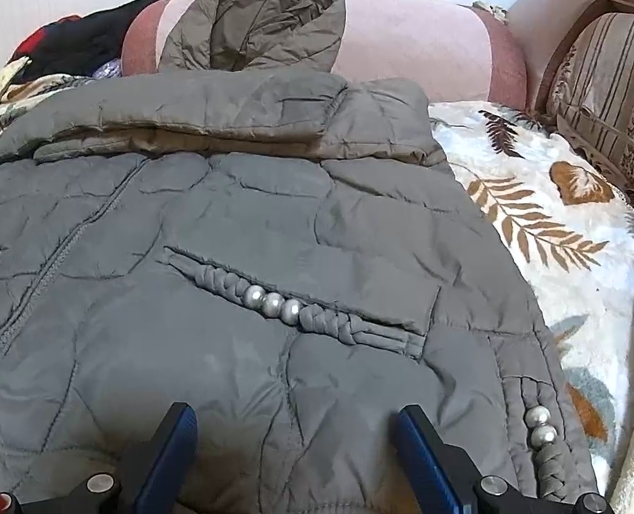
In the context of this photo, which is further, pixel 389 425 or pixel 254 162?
pixel 254 162

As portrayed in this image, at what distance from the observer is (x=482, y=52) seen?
1.921ft

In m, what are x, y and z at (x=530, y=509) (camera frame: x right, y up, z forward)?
(0.048, -0.051, 0.056)

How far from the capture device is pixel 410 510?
0.097 metres

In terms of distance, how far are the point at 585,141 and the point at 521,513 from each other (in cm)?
65.5

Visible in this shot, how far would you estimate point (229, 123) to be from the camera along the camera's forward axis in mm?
287

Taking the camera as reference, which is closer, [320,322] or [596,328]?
[320,322]

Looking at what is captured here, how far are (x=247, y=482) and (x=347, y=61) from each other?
0.647m

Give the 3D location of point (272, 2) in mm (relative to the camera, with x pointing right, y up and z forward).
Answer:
(-65, 425, 505)

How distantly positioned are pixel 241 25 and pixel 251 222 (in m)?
0.478

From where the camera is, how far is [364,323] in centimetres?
15.5

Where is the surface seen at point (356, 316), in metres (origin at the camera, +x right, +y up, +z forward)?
(0.017, -0.026, 0.159)

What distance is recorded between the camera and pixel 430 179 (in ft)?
0.895

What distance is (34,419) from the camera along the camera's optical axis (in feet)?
0.334

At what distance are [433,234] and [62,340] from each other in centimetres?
20.1

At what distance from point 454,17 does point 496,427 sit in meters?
0.747

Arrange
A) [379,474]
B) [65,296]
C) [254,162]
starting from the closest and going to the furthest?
[379,474], [65,296], [254,162]

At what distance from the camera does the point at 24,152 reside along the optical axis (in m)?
0.294

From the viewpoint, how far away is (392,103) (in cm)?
34.9

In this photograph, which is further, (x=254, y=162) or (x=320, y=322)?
(x=254, y=162)

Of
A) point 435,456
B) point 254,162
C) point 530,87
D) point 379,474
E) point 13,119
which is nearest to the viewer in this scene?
point 435,456

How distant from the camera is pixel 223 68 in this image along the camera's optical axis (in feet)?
1.809

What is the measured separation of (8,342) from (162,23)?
0.678 m
